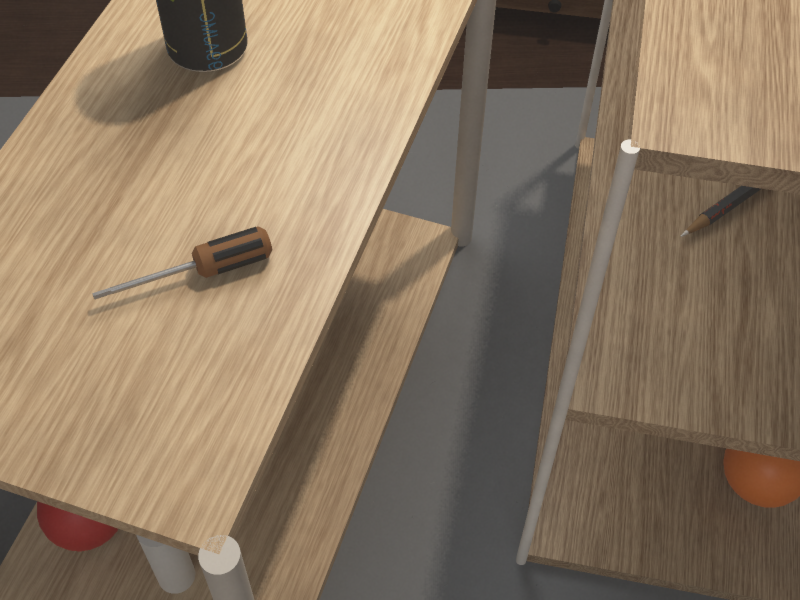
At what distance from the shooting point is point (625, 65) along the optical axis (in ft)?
2.664

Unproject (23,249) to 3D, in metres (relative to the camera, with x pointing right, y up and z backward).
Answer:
(-0.215, 0.029, -0.628)

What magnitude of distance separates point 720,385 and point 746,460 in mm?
190

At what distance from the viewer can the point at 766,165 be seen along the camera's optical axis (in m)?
0.457

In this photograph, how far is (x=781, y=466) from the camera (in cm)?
81.0

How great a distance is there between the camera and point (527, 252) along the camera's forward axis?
101.0 cm

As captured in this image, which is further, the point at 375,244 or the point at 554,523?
the point at 375,244

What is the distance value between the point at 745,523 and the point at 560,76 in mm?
1649

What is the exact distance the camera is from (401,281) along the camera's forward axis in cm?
97.5

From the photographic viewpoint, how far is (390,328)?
0.946 meters

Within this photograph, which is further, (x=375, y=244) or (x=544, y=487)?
(x=375, y=244)

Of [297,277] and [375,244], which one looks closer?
[297,277]

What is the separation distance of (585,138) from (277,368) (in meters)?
0.582

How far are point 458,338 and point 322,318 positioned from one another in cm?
36.5

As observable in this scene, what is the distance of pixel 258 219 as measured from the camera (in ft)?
2.108

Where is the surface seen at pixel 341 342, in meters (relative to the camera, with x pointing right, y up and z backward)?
(-0.050, -0.036, -0.938)

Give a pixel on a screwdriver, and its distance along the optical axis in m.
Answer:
(212, 258), 0.604 m

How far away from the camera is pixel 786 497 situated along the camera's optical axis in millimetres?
818
